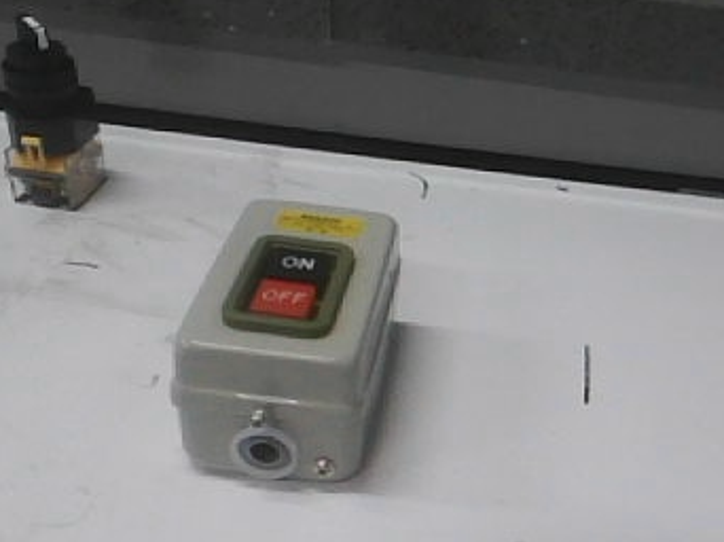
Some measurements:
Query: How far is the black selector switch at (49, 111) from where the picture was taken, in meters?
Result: 0.44 meters
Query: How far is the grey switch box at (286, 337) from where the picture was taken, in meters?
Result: 0.31 meters
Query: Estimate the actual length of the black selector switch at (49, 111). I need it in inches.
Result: 3 inches
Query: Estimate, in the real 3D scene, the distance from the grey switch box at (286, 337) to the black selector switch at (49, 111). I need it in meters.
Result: 0.20 meters
